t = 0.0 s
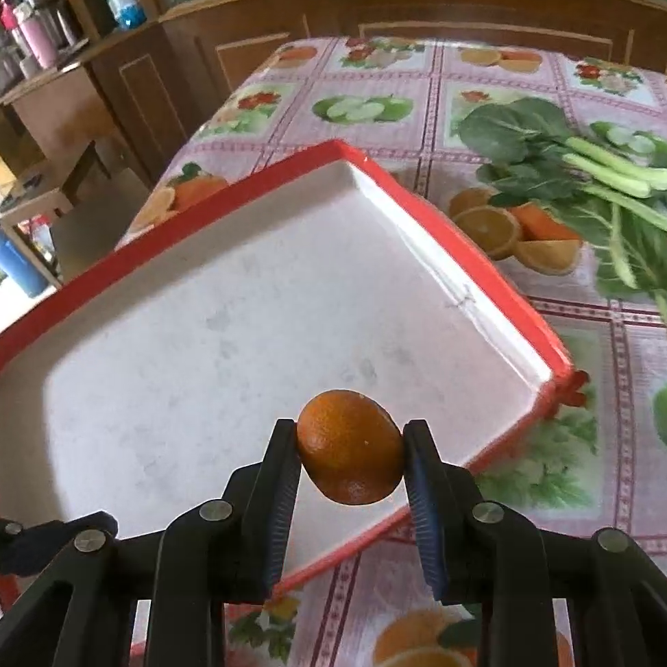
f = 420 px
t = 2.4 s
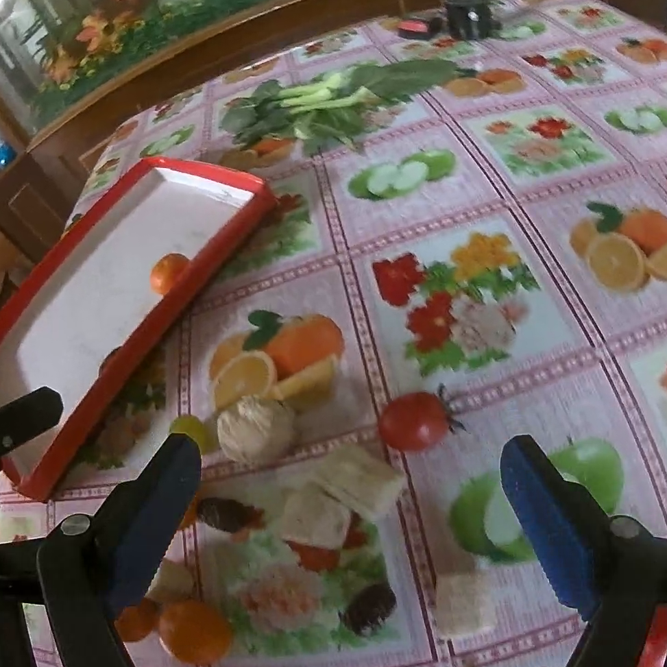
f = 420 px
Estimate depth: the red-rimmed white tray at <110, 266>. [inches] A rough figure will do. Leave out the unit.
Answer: 13
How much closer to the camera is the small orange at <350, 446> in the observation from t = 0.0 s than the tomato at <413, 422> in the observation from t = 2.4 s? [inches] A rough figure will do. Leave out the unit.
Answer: 3
